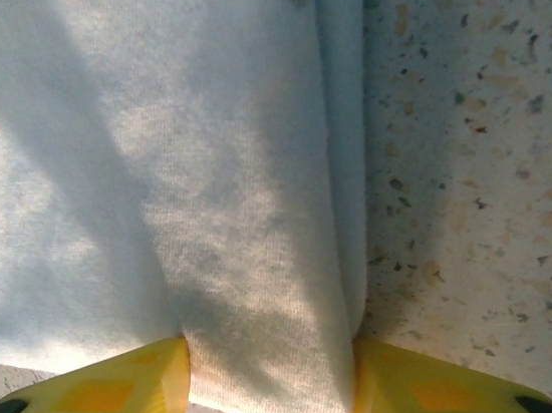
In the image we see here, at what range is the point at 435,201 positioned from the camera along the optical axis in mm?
73

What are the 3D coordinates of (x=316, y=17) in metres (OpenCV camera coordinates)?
(0.007, -0.032, 0.066)

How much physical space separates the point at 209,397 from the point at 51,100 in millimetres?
79

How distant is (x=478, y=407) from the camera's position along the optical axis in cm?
6.3

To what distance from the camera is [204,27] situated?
0.229 feet

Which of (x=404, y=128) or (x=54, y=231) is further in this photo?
(x=54, y=231)

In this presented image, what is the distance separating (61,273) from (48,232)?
0.012m

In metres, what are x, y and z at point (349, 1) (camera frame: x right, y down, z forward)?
(0.012, -0.034, 0.066)

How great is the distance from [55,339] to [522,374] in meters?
0.117

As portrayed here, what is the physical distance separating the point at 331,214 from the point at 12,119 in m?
0.079

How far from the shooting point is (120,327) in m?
0.100

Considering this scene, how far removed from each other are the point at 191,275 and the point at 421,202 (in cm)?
4.9

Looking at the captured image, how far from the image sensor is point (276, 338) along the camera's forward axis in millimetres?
82

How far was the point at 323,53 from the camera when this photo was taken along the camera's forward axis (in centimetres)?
6.8

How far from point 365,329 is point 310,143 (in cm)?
4.5

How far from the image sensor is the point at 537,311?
0.074 m

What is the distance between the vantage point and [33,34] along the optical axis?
0.082m

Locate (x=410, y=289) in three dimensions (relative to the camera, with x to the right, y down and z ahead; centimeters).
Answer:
(2.8, 1.7, 8.1)

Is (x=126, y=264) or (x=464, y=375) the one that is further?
(x=126, y=264)

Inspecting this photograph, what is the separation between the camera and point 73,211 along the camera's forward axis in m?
0.095

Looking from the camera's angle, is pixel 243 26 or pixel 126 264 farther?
pixel 126 264
